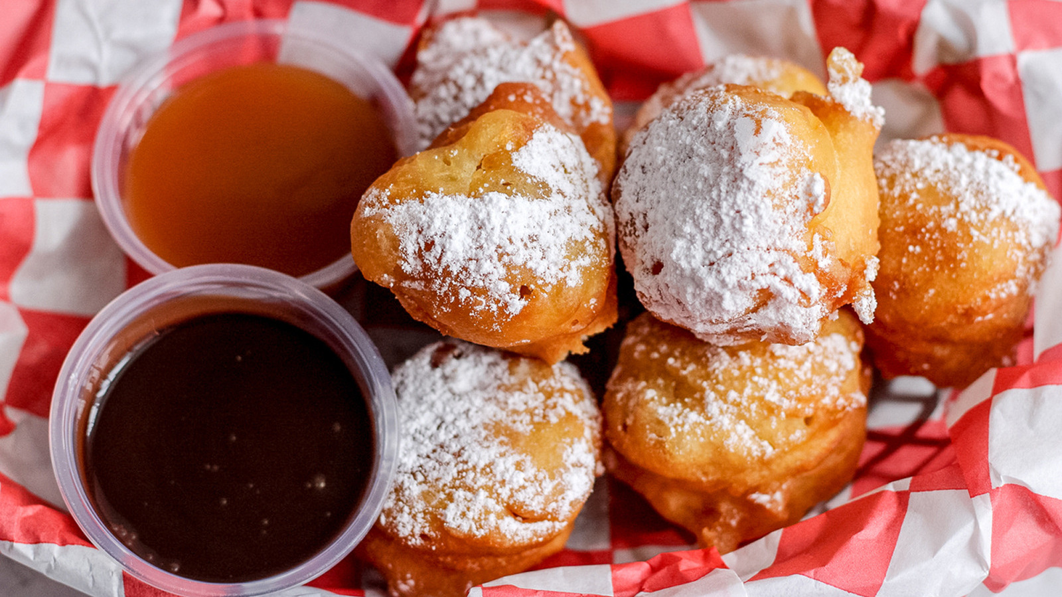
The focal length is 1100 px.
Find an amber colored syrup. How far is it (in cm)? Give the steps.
Pixel: (255, 169)
Edges: (125, 201), (389, 137)
Span in the image = √((389 - 125)² + (201 - 137)²) = 272 px
Actual span ≈ 5.5 cm
Distance from the camera = focal length · actual span / span in the image = 1100 · 5.5 / 272 = 22.2 cm
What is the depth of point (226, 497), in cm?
19.5
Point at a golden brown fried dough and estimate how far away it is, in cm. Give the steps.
Pixel: (754, 208)
Edges: (648, 308), (869, 102)
Span in the image = √((869 - 648)² + (308 - 102)²) = 302 px
Actual span ≈ 4.9 cm
Distance from the camera = focal length · actual span / span in the image = 1100 · 4.9 / 302 = 17.8 cm
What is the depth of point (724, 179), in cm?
17.5
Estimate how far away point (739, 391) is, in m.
0.196
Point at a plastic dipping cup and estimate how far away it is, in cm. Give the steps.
Pixel: (212, 60)
Edges: (95, 153), (381, 64)
Span in the image = √((381 - 95)² + (153 - 64)²) = 300 px
Actual span ≈ 6.3 cm
Distance from the camera = focal length · actual span / span in the image = 1100 · 6.3 / 300 = 23.1 cm
